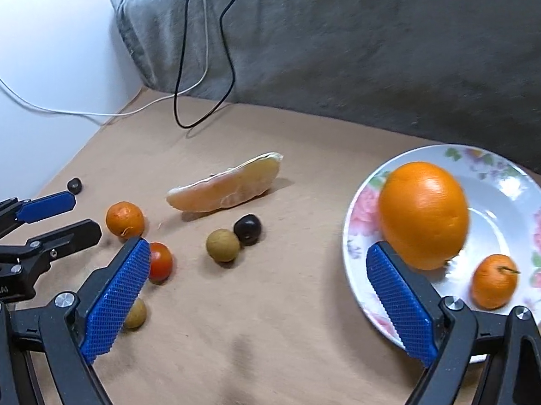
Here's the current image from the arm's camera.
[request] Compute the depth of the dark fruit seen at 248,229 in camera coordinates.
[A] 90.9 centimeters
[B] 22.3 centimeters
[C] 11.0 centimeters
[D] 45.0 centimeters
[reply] B
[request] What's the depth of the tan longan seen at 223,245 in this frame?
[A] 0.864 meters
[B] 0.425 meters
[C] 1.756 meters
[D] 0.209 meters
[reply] D
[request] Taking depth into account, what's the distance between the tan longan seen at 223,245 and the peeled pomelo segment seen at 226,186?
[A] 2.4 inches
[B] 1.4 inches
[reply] A
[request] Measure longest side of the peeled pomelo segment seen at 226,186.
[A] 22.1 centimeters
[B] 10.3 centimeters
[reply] B
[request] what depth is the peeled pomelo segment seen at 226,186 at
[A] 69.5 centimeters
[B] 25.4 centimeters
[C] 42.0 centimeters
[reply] B
